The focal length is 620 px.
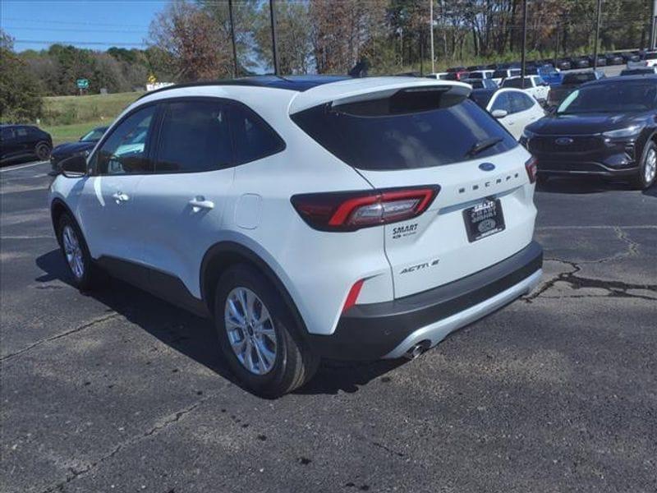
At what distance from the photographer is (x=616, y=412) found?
328cm

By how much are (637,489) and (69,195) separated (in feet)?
16.1

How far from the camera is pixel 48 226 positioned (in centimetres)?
1002

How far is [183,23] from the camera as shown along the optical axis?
40.5 meters

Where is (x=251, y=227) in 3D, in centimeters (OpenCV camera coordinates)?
(-41, -10, 335)

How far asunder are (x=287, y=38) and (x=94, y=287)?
4017 cm

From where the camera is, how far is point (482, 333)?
4395 mm

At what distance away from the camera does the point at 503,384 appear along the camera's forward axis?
12.0ft

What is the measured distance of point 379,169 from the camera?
10.0ft

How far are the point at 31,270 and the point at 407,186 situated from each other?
18.2ft

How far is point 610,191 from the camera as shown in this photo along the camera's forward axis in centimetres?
958

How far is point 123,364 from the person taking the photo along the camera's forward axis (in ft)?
14.2

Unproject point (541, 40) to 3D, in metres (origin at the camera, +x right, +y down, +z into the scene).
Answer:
(26.20, -25.29, 76.56)

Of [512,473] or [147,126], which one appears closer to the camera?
[512,473]

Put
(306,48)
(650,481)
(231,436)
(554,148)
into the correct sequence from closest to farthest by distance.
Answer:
(650,481)
(231,436)
(554,148)
(306,48)

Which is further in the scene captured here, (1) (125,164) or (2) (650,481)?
(1) (125,164)

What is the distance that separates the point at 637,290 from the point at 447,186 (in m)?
2.77

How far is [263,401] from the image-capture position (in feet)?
12.1

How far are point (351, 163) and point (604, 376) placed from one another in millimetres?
2001

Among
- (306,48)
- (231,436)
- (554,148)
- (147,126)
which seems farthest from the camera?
(306,48)

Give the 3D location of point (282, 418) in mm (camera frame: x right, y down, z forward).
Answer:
(-258, 956, 3461)

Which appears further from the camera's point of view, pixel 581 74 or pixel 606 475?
pixel 581 74

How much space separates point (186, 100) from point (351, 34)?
1653 inches
